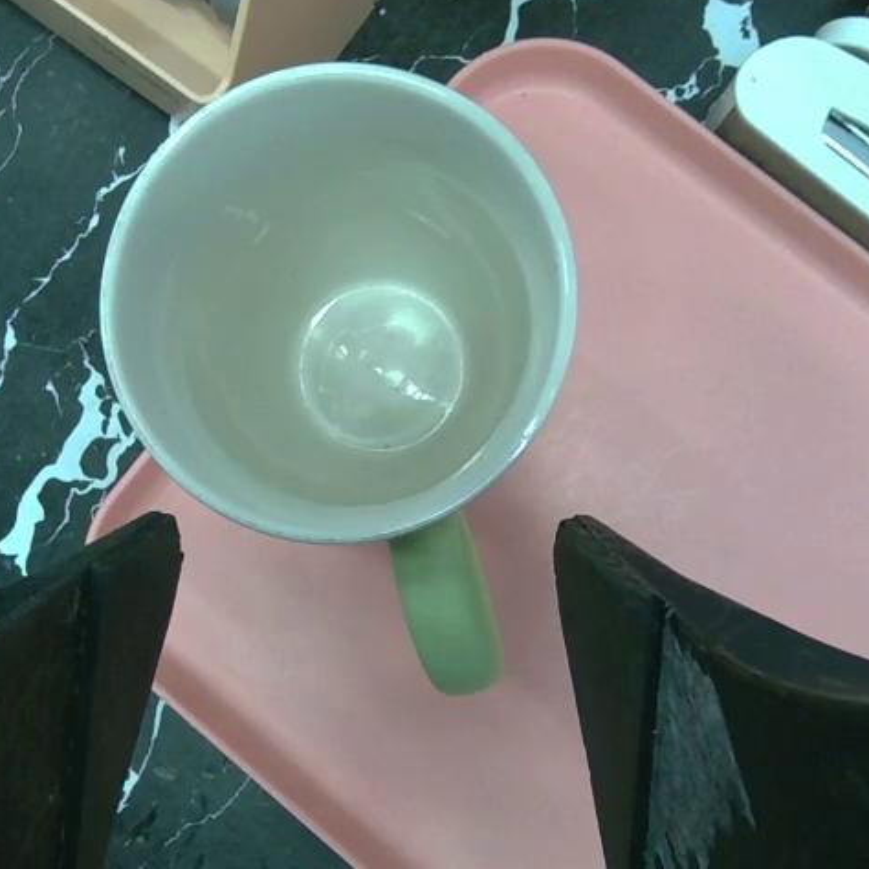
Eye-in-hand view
Sorting the image centre and the pink tray at pixel (798, 433) by x ascending, which comes first, the object or the centre?
[A] the object
[B] the centre
[B]
Suppose two grippers wait at opposite side edges of the image. Which one, left or right, has the longer reach to the white stapler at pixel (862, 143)?
[A] right
[B] left
[B]
Which side of the image is free of the white stapler, left or right?
[A] right
[B] left
[B]
